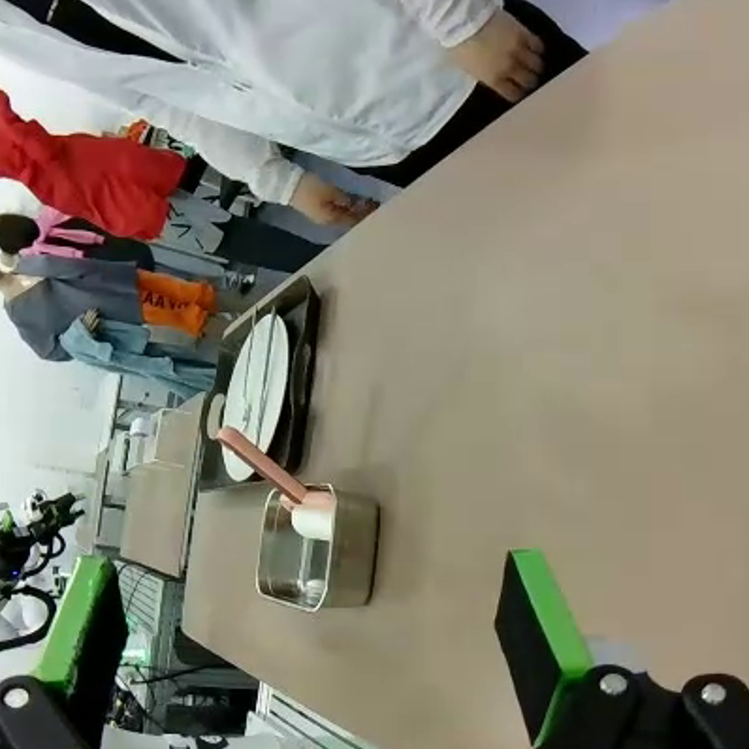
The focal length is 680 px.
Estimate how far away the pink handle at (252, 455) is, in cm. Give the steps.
True size: about 11.0 cm
Endpoints: (221, 429), (304, 499)
Size in the image = sqrt((304 - 221)^2 + (499 - 429)^2) = 109 px
Depth = focal length * true size / size in the image = 680 * 11.0 / 109 = 68.6 cm
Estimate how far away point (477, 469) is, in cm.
54.4
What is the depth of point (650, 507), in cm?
38.0
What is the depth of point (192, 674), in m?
2.082
